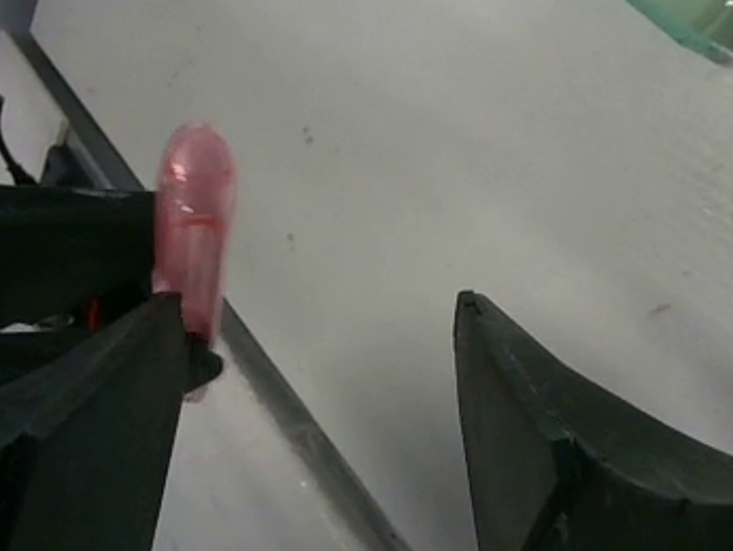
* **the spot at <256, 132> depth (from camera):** 353mm
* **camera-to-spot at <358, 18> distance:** 302mm
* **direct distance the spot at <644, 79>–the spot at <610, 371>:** 74mm
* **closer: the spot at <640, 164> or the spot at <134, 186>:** the spot at <640, 164>
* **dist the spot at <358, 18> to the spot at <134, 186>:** 198mm
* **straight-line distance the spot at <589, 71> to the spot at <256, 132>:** 169mm
